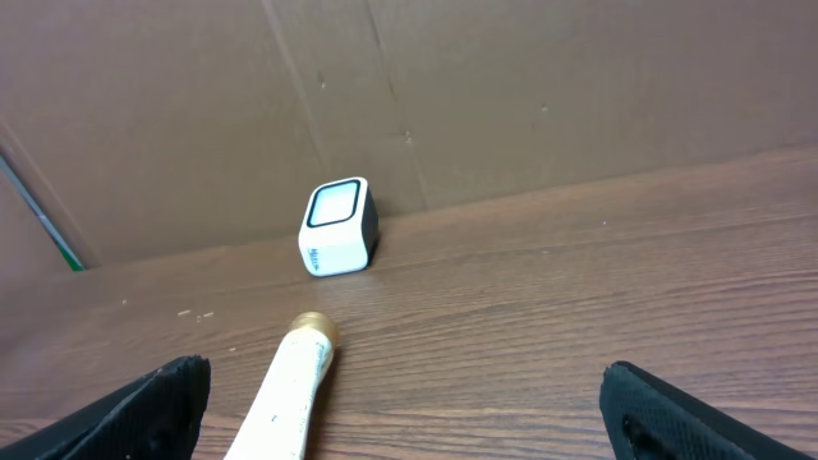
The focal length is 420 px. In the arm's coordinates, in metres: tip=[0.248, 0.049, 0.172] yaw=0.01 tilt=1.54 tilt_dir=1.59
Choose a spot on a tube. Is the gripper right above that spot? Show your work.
Tube: at (271, 438)
Where the gripper would land: below the picture
Gap right in the picture ~ -0.142 m
Gap up in the picture ~ 0.121 m
Picture right, in the arm's axes = (cos(yaw), sin(yaw)) = (cos(0.01), sin(0.01)) = (1.000, 0.010)
Picture up, in the arm's axes = (-sin(yaw), cos(yaw)) = (-0.010, 1.000)
Move = gap right * picture right + gap up * picture up = -0.142 * (1.000, 0.010) + 0.121 * (-0.010, 1.000) = (-0.143, 0.120) m
New position = tip + move = (0.248, 0.049) + (-0.143, 0.120) = (0.105, 0.169) m
Distance to move = sqrt((-0.143)**2 + 0.120**2) = 0.187 m
Lined up (within 0.02 m)? 0.187 >= 0.02, so no
